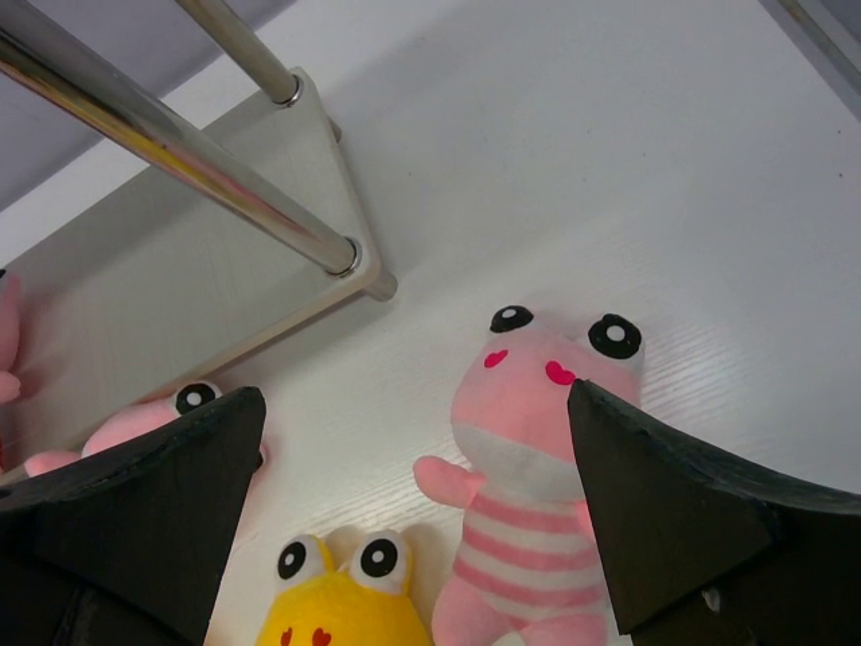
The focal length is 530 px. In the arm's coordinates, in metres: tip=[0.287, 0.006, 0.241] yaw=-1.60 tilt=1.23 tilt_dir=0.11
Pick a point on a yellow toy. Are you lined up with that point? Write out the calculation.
Yellow toy: at (357, 604)
Spot straight below the gripper: (525, 443)
Error right in the picture ≈ -0.110 m
Error up in the picture ≈ -0.083 m
Picture right, in the arm's axes = (cos(yaw), sin(yaw)) = (cos(-1.60), sin(-1.60)) = (-0.029, -1.000)
Picture up, in the arm's axes = (-sin(yaw), cos(yaw)) = (1.000, -0.029)
Move = error right * picture right + error up * picture up = -0.110 * (-0.029, -1.000) + (-0.083) * (1.000, -0.029) = (-0.080, 0.112) m
Goal = tip + move = (0.287, 0.006) + (-0.080, 0.112) = (0.207, 0.118) m
Distance to move = sqrt((-0.080)^2 + 0.112^2) = 0.138 m
Lined up (within 0.02 m)? 0.138 >= 0.02, so no
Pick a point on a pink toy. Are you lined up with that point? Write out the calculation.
Pink toy: at (136, 420)
Spot straight below the gripper: (525, 443)
Error right in the picture ≈ -0.284 m
Error up in the picture ≈ 0.032 m
Picture right, in the arm's axes = (cos(yaw), sin(yaw)) = (cos(-1.60), sin(-1.60)) = (-0.029, -1.000)
Picture up, in the arm's axes = (-sin(yaw), cos(yaw)) = (1.000, -0.029)
Move = error right * picture right + error up * picture up = -0.284 * (-0.029, -1.000) + 0.032 * (1.000, -0.029) = (0.040, 0.283) m
Goal = tip + move = (0.287, 0.006) + (0.040, 0.283) = (0.327, 0.289) m
Distance to move = sqrt(0.040^2 + 0.283^2) = 0.286 m
Lined up (within 0.02 m)? 0.286 >= 0.02, so no
